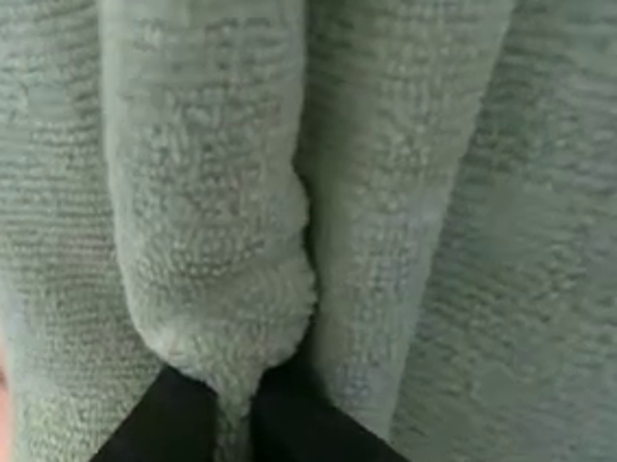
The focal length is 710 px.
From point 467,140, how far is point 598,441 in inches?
1.56

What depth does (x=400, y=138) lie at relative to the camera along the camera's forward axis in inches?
3.17

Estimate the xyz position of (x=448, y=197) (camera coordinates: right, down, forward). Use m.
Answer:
(0.016, -0.004, 0.088)

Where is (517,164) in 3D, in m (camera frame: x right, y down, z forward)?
(0.023, -0.007, 0.086)

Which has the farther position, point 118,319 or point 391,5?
point 118,319

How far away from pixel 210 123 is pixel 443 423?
2.08 inches

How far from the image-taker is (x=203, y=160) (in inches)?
2.97

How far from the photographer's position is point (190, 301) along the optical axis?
8.3 centimetres

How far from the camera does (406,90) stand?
0.258ft

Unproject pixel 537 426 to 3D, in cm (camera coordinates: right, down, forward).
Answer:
(2.8, 2.4, 9.3)

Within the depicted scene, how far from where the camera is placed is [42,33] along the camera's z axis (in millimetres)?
85

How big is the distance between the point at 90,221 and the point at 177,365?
2.3 cm

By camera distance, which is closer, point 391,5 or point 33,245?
point 391,5

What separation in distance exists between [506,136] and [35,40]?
0.057 m

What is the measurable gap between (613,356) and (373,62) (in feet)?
0.142

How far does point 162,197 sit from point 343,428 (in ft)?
0.106

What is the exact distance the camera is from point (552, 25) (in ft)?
0.266

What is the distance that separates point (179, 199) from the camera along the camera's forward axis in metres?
0.077

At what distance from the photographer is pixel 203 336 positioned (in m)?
0.085

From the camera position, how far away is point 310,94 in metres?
0.082
